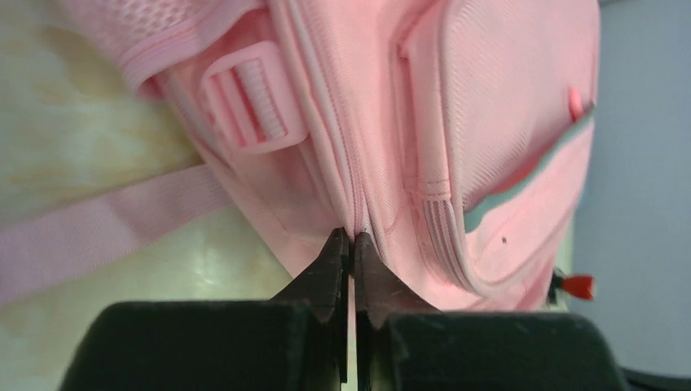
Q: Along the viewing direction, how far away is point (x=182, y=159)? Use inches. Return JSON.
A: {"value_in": 6.7}
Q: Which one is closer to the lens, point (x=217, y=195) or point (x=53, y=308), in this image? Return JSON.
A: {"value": "point (x=53, y=308)"}
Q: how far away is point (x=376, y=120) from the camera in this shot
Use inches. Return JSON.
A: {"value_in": 5.2}
